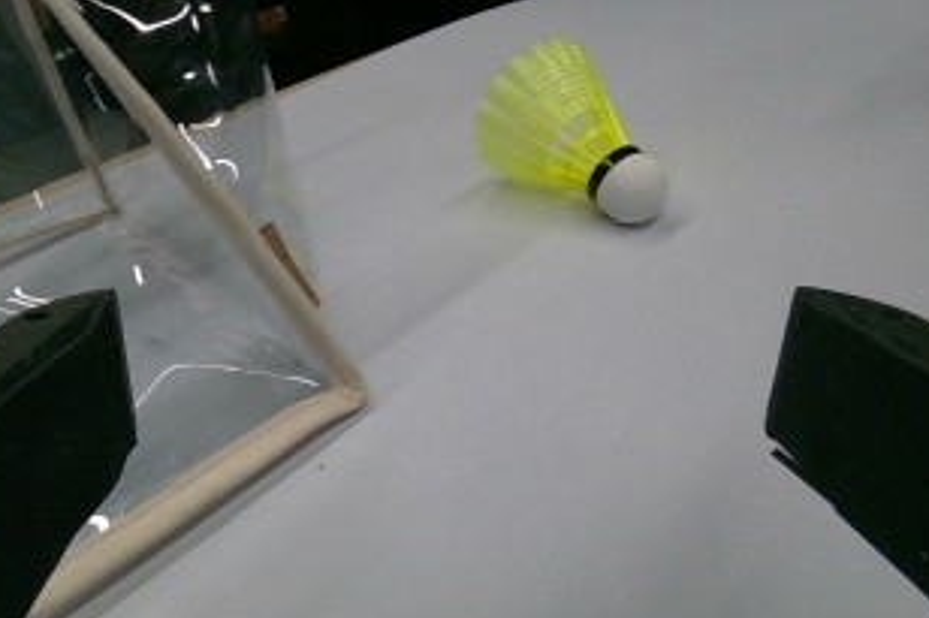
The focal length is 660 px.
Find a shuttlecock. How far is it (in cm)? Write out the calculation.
Pixel: (553, 140)
Endpoints: (491, 88), (647, 153)
Span in the image = sqrt((647 - 491)^2 + (153 - 88)^2) = 169 px
Real span: about 6.9 cm
Depth = focal length * real span / span in the image = 660 * 6.9 / 169 = 26.9 cm
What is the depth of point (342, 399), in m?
0.196
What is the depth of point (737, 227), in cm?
24.5
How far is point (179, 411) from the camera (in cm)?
21.1
